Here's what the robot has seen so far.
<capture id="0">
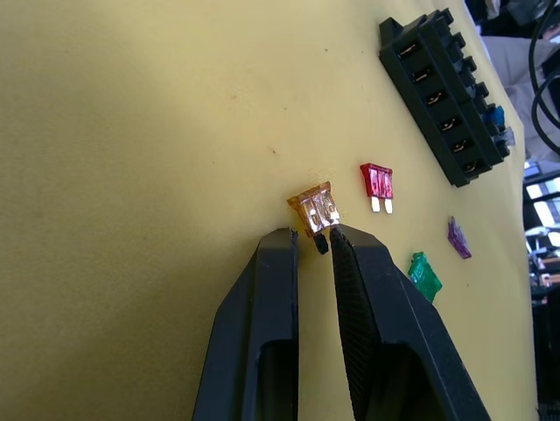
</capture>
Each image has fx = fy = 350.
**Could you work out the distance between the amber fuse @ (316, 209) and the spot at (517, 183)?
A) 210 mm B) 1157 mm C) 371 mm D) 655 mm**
C

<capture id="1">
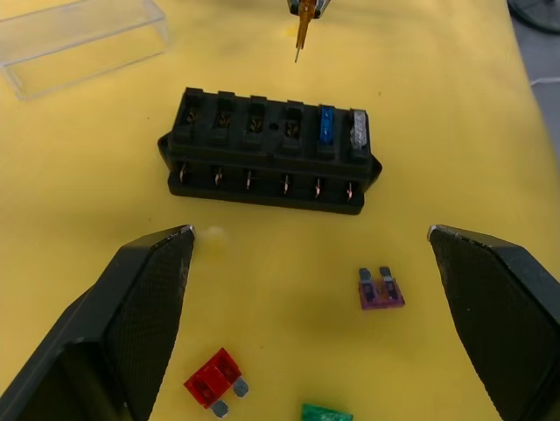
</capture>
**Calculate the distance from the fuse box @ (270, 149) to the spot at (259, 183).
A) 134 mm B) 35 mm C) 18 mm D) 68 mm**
C

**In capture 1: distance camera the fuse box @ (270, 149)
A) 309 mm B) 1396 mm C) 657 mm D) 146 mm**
D

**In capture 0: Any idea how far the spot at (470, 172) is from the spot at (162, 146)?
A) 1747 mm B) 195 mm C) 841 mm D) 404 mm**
B

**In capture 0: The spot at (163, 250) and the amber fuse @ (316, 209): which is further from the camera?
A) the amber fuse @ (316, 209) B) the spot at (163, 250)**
A

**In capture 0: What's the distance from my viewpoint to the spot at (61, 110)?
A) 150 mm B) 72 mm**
B

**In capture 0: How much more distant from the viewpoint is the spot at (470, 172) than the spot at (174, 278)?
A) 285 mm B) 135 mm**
B

